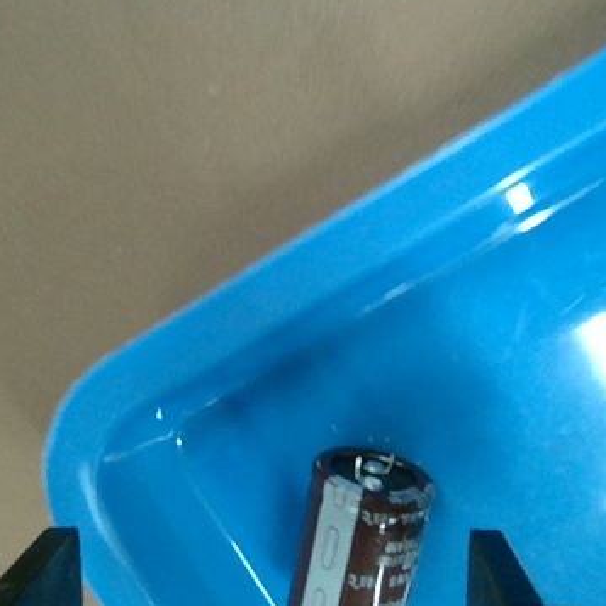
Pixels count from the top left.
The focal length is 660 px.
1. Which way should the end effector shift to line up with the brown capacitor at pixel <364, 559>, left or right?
right
